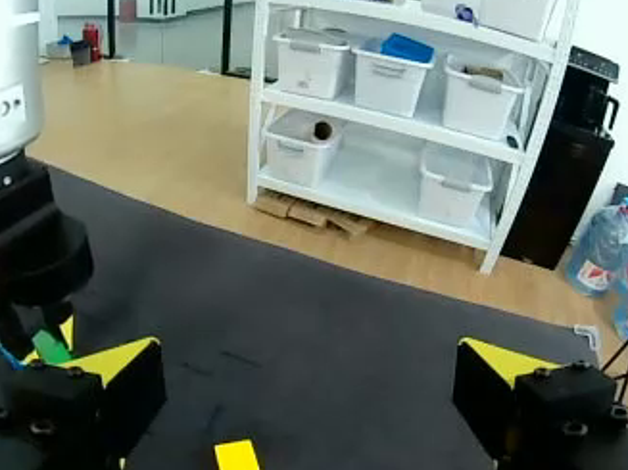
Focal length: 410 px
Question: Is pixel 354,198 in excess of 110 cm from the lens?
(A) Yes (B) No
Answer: (A)

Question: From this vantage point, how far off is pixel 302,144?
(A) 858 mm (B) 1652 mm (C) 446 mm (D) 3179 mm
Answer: (B)

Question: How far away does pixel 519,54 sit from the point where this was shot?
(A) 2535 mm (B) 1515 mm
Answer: (B)

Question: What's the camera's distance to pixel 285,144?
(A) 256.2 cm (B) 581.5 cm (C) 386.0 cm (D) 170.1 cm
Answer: (D)

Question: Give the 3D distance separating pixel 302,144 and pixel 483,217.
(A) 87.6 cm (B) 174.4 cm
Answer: (A)

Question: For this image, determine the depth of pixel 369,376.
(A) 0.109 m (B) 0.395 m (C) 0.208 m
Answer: (B)

